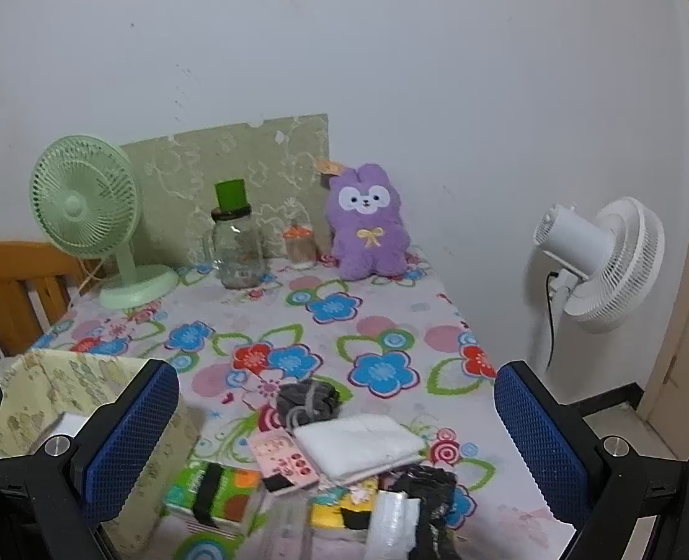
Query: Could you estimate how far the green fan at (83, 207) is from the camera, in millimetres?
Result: 496 millimetres
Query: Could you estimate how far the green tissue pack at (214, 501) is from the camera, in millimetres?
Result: 253 millimetres
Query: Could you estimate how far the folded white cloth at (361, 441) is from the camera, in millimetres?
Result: 286 millimetres
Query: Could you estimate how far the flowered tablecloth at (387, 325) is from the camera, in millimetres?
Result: 520 millimetres
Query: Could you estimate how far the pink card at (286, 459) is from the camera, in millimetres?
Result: 302 millimetres
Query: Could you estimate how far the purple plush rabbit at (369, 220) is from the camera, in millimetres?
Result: 651 millimetres
